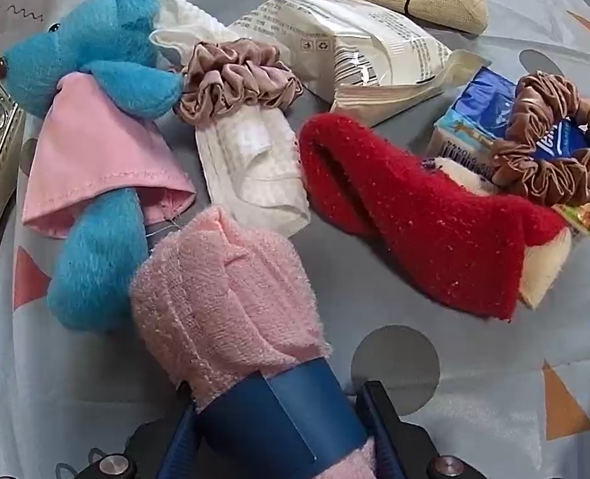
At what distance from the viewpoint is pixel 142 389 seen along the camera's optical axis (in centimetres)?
12.5

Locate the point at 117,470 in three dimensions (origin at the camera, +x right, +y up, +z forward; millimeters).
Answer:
(-38, -49, 67)

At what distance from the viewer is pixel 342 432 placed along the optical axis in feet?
0.281

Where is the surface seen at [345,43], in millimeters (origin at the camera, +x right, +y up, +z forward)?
(22, 84, 150)

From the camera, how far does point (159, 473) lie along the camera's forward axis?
68 millimetres

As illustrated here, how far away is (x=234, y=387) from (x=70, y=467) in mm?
87

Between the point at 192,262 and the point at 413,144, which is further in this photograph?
the point at 413,144

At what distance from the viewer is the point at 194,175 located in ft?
0.531

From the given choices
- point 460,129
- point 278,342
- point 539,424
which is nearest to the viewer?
point 278,342

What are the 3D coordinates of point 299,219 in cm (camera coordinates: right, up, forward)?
(0.2, 0.8, 14.8)

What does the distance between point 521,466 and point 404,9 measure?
235mm

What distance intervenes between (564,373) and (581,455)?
35 mm

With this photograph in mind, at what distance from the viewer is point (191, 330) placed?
95mm

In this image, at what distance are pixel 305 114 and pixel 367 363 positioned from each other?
0.362ft

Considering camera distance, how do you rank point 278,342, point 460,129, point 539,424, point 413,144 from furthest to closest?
point 413,144
point 460,129
point 539,424
point 278,342

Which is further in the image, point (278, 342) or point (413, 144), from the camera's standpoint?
point (413, 144)

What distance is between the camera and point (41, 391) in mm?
123

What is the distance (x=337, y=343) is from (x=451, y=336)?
41 mm

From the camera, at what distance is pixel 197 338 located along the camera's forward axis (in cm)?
9.4

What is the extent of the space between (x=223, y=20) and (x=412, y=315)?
0.640ft

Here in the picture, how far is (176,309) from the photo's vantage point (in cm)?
9.7

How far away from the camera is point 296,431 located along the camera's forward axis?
8.2 cm

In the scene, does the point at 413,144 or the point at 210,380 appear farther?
the point at 413,144
